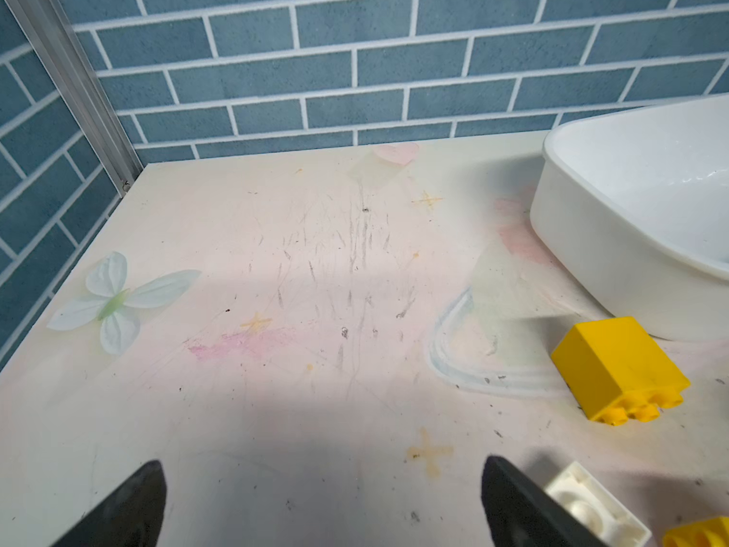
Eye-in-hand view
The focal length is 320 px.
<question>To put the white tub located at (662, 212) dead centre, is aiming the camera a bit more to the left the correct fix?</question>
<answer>no</answer>
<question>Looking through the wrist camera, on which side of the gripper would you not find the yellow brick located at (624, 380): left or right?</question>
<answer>left</answer>
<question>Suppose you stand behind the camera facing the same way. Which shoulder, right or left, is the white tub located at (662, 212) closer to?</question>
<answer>right</answer>
